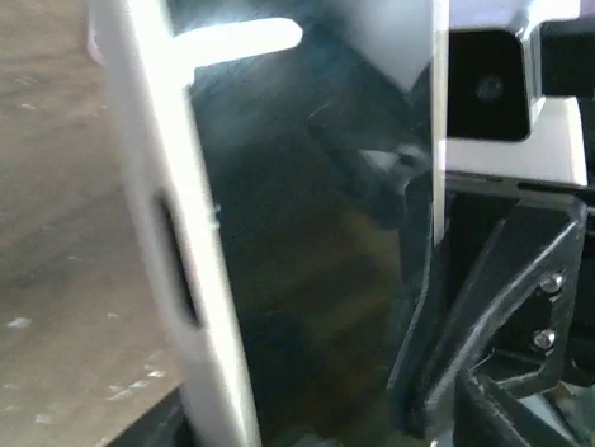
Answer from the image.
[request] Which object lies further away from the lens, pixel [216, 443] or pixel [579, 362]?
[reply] pixel [579, 362]
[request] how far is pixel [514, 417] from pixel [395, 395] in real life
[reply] 5.7 cm
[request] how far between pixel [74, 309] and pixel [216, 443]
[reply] 30.1 cm
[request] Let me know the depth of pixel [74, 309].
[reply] 34.7 cm
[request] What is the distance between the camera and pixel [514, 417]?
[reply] 6.9 cm
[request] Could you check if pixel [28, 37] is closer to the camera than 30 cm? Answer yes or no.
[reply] no
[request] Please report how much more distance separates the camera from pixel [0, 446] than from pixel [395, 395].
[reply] 15.7 cm
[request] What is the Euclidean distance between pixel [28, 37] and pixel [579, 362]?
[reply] 47.6 cm
